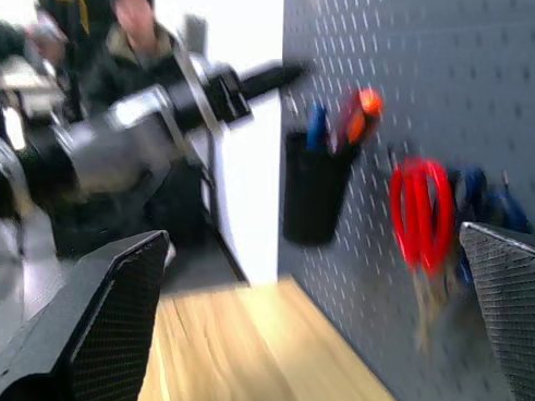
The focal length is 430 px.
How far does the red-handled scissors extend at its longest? 8.2 cm
